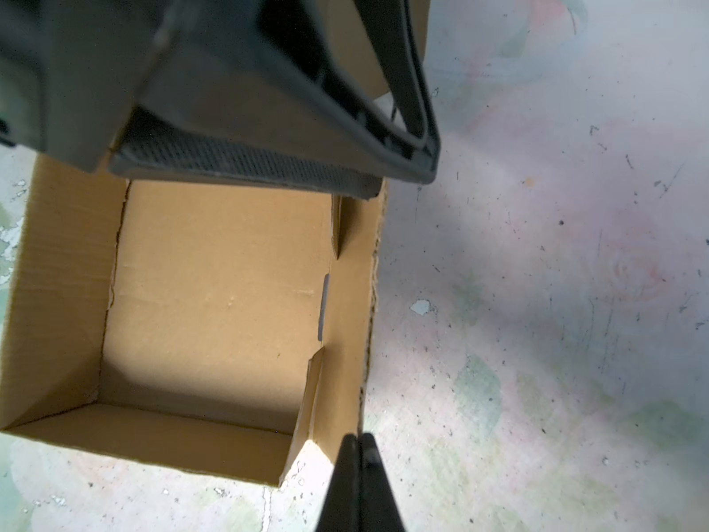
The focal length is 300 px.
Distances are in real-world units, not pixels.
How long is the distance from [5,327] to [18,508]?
0.13 meters

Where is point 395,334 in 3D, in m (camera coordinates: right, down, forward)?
(0.027, 0.042, 0.196)

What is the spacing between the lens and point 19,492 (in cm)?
19.2

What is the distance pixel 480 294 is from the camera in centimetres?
19.7

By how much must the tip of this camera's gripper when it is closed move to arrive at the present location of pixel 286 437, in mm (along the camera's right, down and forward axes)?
(-42, 48, 94)

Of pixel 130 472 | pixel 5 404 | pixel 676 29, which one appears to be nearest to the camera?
pixel 5 404

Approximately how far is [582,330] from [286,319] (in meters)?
0.19

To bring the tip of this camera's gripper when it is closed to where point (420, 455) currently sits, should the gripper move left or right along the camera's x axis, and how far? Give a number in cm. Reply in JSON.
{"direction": "right", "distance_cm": 4.3}

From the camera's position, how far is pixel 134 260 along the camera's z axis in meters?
0.20

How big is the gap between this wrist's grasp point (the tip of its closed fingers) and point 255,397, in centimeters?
12.1

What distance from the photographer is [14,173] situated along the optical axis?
0.21 m

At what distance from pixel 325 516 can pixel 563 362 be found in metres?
0.19

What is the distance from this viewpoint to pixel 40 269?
0.16m

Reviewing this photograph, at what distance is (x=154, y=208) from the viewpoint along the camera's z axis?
20.5cm

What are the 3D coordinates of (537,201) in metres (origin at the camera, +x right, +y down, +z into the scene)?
(0.123, -0.040, 0.203)

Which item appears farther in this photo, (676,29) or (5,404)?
(676,29)

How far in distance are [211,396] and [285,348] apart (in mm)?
57

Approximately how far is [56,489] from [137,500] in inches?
2.14

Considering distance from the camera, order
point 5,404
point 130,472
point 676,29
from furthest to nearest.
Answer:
1. point 676,29
2. point 130,472
3. point 5,404

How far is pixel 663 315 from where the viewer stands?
194mm

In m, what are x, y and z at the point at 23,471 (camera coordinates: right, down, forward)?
(-0.219, 0.127, 0.193)

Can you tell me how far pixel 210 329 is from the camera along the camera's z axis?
0.20 metres

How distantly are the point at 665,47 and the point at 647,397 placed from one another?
0.727 feet

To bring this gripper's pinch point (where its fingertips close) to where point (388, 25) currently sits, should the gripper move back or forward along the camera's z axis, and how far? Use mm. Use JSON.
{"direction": "back", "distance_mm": 19}

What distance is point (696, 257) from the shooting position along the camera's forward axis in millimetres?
197

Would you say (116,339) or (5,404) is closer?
(5,404)

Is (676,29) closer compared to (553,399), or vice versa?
(553,399)
